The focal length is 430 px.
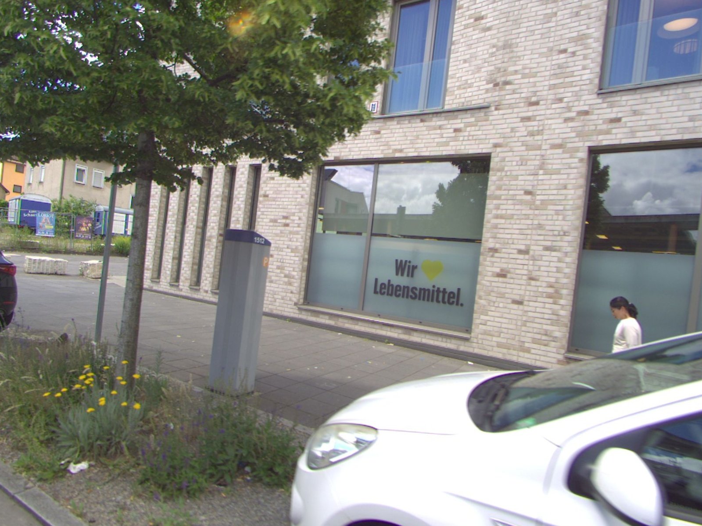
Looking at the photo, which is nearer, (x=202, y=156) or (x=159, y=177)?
(x=159, y=177)

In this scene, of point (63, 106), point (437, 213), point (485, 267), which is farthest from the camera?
point (437, 213)

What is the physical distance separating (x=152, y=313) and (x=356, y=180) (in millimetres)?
5321

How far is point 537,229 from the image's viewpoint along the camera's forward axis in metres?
7.48

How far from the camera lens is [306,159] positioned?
3.85 metres

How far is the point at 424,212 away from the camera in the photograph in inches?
358

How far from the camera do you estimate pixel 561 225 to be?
729 cm

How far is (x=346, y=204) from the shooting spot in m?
10.0

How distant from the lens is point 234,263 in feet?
14.7

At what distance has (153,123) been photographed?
2.97 m

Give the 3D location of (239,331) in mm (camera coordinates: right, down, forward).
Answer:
(-1139, 675, 4358)

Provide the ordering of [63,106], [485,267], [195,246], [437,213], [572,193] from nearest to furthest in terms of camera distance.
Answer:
[63,106] → [572,193] → [485,267] → [437,213] → [195,246]

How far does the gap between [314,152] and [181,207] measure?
9.98 meters

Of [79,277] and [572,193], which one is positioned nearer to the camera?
[572,193]

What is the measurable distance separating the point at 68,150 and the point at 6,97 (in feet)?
2.15

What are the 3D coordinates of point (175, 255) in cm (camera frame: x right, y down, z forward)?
(-509, -20, 1233)

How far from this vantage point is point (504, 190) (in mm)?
7824

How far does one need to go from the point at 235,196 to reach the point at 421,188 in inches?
192

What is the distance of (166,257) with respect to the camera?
12.4m

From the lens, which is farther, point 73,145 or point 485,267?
point 485,267

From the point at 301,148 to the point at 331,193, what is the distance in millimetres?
6917

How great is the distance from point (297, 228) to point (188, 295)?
4043mm

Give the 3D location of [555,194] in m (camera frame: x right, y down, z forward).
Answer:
(3.37, -1.09, 7.38)
